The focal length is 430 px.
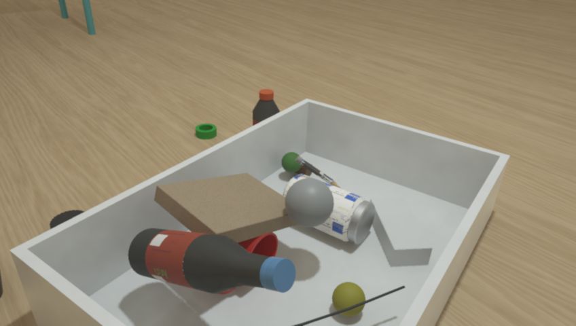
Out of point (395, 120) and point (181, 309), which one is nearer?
point (181, 309)

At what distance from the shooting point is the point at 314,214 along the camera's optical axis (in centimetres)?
55.8

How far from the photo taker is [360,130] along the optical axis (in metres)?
0.85

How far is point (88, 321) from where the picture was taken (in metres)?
0.41

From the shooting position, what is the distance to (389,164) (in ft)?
2.75

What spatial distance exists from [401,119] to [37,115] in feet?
3.03

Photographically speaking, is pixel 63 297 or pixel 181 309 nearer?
pixel 63 297

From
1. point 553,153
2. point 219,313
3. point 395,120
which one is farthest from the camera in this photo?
point 395,120

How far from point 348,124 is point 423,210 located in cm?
22.0

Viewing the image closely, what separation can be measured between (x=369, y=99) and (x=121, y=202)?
2.792ft

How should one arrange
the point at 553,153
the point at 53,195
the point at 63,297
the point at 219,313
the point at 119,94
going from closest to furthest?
the point at 63,297 < the point at 219,313 < the point at 53,195 < the point at 553,153 < the point at 119,94

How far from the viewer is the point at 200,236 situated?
0.46 meters

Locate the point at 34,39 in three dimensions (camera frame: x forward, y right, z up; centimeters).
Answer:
(170.7, -99.7, 48.9)

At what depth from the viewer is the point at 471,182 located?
75.7cm

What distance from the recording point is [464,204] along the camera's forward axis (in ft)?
2.56

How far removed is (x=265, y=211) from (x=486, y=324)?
0.32 metres

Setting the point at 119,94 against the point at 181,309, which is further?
the point at 119,94

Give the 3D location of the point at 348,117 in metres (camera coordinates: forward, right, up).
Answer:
(0.852, 0.120, 0.089)

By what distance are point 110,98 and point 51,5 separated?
4.947ft

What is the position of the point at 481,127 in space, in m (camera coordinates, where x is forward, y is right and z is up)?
(1.105, 0.495, 0.091)

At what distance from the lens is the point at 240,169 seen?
2.526 ft

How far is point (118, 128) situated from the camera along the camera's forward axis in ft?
3.37

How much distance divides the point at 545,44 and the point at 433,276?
1.86 metres
